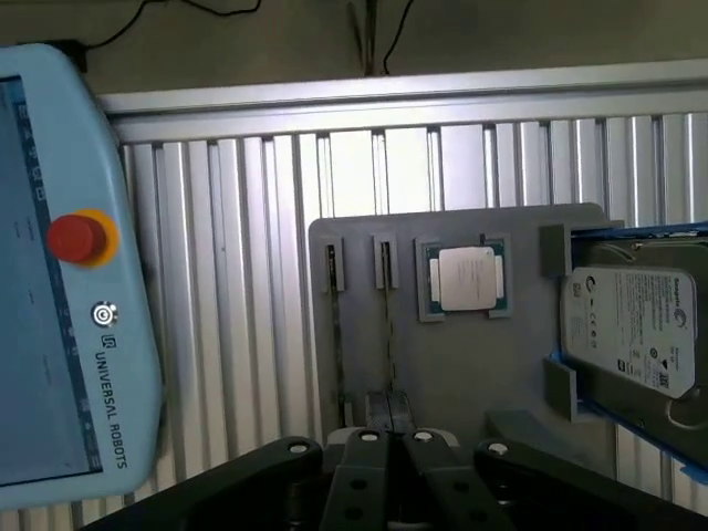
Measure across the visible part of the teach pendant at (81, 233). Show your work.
Real size: about 27.9 cm
Opposite edges: (81, 77), (81, 499)
Size in the image = 499 - 77 = 422 px
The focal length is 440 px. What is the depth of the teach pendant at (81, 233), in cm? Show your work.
Depth = focal length * real size / size in the image = 440 * 27.9 / 422 = 29.1 cm
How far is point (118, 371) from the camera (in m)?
0.28
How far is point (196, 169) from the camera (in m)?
0.32
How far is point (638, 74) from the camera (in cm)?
30.7
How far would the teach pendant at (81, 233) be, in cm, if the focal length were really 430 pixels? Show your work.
Depth = focal length * real size / size in the image = 430 * 27.9 / 422 = 28.4 cm
